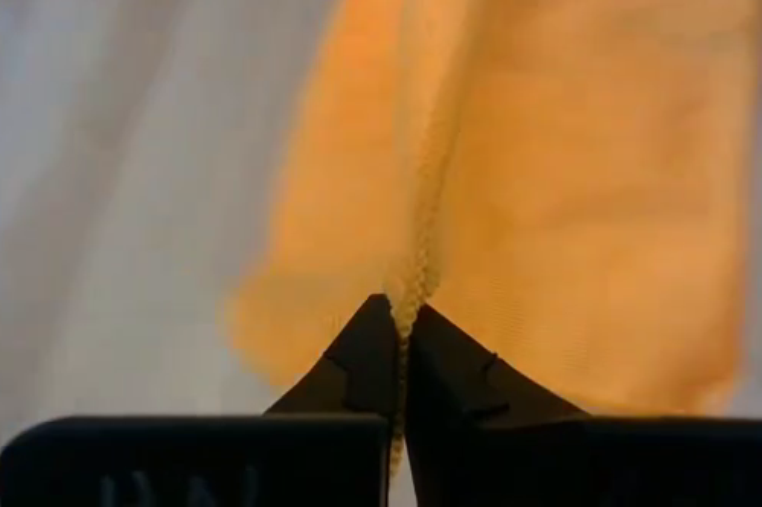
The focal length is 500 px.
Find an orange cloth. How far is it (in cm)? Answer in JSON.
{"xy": [602, 51], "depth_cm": 24.4}
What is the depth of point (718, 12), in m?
0.239
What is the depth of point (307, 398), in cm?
6.3
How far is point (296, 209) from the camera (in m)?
0.253
